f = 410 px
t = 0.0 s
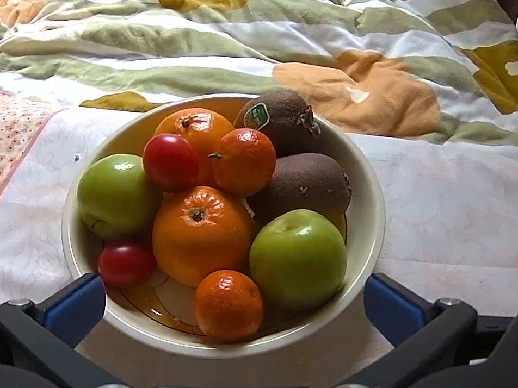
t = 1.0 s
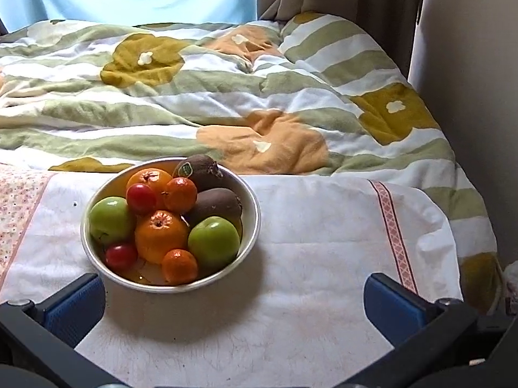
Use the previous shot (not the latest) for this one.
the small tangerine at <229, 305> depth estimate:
18.9 centimetres.
